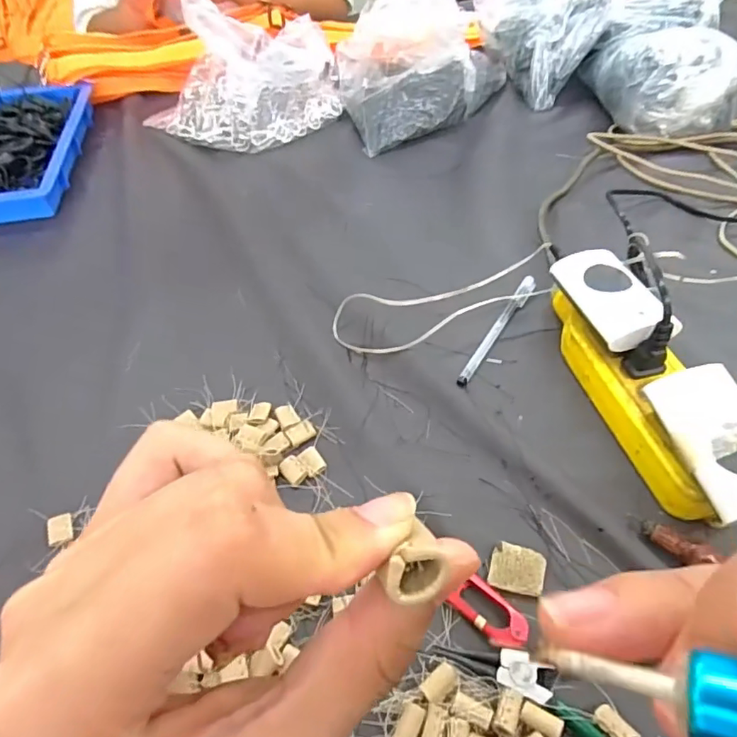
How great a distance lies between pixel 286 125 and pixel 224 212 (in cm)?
18.7

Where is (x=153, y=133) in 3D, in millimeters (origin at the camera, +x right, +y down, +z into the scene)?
(-282, -308, 703)

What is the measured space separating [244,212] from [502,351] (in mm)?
324

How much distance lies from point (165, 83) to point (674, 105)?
69.7cm

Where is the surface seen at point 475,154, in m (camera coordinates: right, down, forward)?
(0.126, -0.252, 0.629)

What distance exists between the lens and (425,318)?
1.493 ft

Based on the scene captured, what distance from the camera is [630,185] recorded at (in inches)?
22.41

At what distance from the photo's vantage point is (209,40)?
63.9 centimetres

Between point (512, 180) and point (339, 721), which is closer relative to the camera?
point (339, 721)

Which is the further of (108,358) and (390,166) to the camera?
(390,166)

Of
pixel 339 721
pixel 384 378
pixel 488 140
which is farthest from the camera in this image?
pixel 488 140

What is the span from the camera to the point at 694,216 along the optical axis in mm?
530

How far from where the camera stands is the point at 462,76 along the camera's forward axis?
0.651 meters

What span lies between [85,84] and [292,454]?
2.132 ft

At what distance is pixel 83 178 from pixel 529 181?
534mm

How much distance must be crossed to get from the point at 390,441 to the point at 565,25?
0.579 meters

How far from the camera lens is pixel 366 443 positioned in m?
0.384

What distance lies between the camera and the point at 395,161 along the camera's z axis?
0.644 meters

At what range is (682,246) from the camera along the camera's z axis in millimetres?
500

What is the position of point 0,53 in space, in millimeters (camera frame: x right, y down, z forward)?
(-848, -725, 1242)

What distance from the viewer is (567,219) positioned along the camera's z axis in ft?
1.765

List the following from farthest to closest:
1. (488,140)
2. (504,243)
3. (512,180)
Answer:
(488,140) > (512,180) > (504,243)

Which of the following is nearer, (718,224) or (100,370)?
(100,370)
